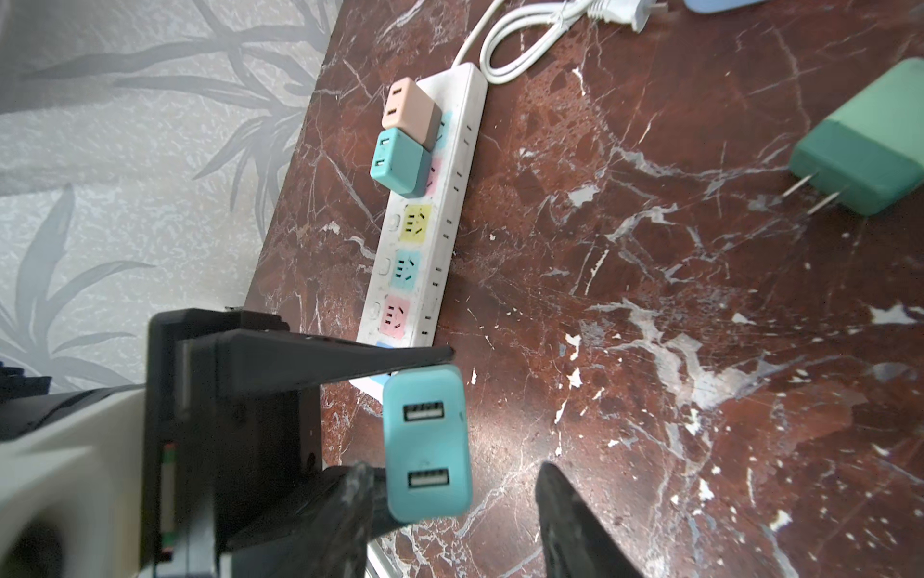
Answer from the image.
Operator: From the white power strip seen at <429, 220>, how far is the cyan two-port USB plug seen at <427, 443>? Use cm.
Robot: 22.2 cm
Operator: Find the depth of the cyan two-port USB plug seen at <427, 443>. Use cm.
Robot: 10.0 cm
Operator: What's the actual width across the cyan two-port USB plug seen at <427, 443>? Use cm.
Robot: 2.5 cm
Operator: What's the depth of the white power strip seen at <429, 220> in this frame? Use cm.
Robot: 29.6 cm
